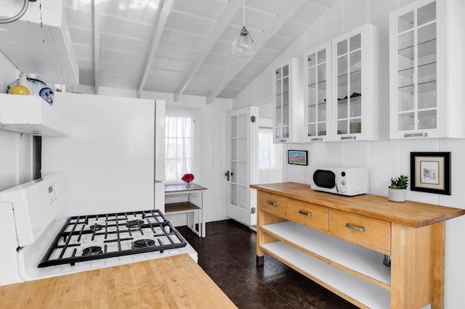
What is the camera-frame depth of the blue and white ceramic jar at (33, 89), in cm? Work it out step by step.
Edge pixels: (6, 87), (54, 99)
Physical size across the line of sight ≈ 24.3 cm
Apparent size = sqrt((54 - 6)^2 + (99 - 87)^2) = 49 px
Focal length ≈ 270 px
Depth = focal length * physical size / apparent size = 270 * 24.3 / 49 = 133.9 cm
